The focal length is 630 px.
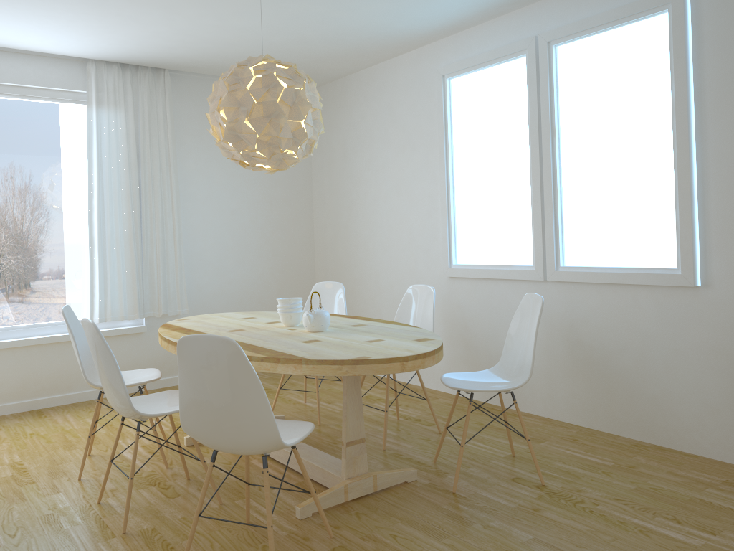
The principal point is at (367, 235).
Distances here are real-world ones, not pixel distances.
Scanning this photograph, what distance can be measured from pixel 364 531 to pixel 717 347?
80.1 inches

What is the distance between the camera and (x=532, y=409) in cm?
423

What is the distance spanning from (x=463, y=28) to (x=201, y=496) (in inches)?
141

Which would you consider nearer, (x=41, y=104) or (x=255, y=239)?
(x=41, y=104)

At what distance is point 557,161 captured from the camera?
4.00 metres

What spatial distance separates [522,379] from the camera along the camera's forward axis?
3119 millimetres

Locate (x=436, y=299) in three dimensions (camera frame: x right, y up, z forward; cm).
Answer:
(54, -50, 495)

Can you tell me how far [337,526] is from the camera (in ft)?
8.81

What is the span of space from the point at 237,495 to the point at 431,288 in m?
1.68

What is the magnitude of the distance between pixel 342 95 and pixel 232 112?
9.19 feet

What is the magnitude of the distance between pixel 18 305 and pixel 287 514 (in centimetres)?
315

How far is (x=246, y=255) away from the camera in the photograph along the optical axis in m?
5.90

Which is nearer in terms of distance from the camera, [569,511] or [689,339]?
[569,511]

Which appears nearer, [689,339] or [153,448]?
[689,339]

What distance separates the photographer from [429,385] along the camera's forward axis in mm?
5044

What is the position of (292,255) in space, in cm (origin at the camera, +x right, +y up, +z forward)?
(-72, -20, 619)

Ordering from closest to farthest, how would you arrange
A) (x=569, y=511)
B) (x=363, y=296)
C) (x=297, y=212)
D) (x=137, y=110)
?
1. (x=569, y=511)
2. (x=137, y=110)
3. (x=363, y=296)
4. (x=297, y=212)

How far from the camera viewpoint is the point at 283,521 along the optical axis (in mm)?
2745

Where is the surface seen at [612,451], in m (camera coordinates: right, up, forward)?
(1.34, -1.18, 3.47)

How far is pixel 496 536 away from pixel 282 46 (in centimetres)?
371

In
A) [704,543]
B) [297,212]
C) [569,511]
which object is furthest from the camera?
[297,212]

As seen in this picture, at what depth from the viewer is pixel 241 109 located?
126 inches

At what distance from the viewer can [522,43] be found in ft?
13.6
